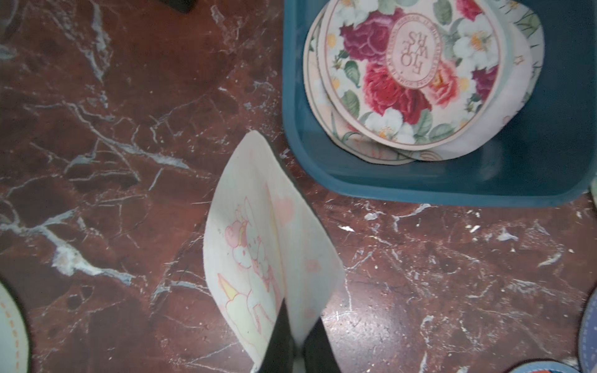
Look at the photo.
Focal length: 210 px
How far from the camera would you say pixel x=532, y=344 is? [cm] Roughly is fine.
23cm, roughly.
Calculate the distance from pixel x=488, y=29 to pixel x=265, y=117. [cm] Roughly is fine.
Just about 23cm.
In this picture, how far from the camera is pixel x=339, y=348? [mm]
Around 202mm.
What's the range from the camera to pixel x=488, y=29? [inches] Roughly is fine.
Somewhere near 8in.
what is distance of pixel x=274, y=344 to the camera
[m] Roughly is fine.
Approximately 0.07m.
